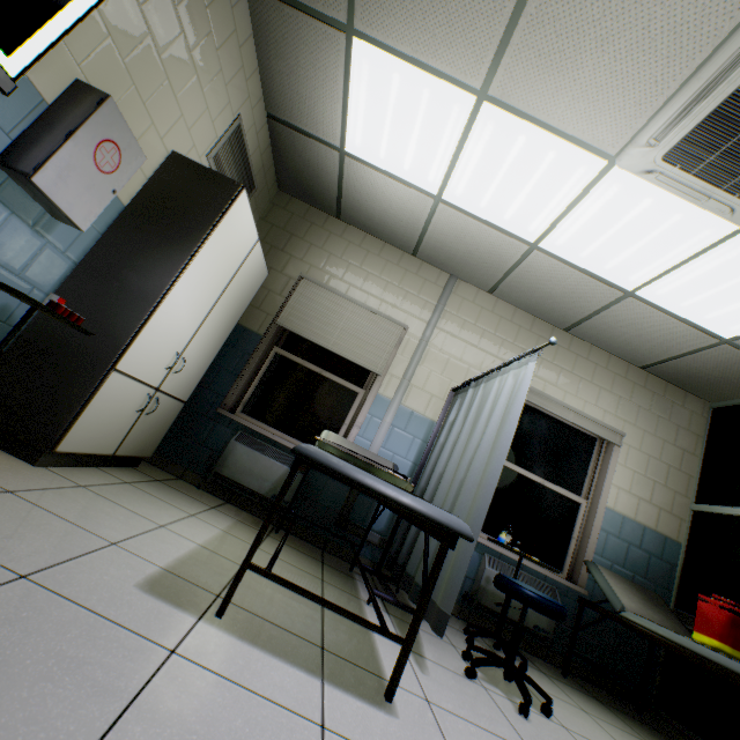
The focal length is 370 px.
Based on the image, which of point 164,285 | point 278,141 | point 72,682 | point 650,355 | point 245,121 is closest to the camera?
point 72,682

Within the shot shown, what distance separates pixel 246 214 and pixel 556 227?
2.56 m

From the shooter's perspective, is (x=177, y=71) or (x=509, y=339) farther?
(x=509, y=339)

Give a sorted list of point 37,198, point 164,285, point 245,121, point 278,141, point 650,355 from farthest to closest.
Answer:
point 650,355 > point 278,141 > point 245,121 > point 164,285 > point 37,198

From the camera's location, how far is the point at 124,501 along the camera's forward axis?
7.09 feet

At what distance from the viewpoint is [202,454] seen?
11.8ft

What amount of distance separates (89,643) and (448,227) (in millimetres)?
3823

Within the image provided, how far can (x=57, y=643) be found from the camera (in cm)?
93

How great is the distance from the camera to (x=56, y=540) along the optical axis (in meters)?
1.39

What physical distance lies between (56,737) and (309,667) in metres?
0.87

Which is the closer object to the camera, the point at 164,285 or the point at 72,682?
the point at 72,682

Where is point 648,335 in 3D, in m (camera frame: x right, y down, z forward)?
(2.89, -0.36, 3.85)

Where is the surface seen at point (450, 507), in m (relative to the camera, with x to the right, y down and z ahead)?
(0.53, 0.91, 2.46)

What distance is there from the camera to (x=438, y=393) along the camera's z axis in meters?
4.04

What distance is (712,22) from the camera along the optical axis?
1.77 metres

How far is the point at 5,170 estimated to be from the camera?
1.71m

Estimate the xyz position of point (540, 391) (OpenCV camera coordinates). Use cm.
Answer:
(189, 24, 411)

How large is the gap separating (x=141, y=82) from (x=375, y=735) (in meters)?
3.31

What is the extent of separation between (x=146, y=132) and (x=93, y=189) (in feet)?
2.19

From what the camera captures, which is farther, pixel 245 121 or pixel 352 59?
pixel 245 121

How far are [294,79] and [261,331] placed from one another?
224 centimetres

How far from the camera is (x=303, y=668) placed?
1.36 meters

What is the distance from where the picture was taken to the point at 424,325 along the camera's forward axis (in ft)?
13.9
